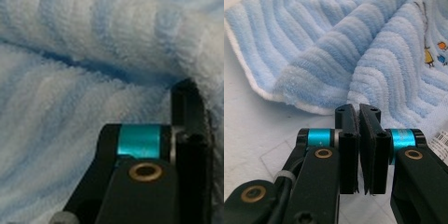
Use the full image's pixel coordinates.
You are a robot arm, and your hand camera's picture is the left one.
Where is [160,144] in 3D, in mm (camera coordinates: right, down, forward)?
(10, 7, 79)

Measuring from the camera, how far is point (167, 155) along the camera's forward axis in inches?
3.05

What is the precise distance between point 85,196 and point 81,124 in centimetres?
6.6

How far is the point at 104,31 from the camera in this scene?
0.440 ft

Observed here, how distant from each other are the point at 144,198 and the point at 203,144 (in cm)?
2.0

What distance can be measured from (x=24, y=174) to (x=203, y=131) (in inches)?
3.13

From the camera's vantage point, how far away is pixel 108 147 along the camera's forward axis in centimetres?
8.1

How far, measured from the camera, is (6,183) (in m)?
0.14

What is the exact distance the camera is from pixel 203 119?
0.08m

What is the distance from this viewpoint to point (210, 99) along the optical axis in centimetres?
9.2

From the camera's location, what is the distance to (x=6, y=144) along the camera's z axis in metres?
0.15

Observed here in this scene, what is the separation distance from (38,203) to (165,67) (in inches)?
2.32

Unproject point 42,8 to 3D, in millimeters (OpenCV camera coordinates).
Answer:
(-25, -39, 151)

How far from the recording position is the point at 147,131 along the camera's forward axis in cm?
8.2

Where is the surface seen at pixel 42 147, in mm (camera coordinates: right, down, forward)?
(-23, 12, 141)

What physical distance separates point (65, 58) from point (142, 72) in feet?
0.12

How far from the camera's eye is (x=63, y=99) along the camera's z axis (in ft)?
0.46
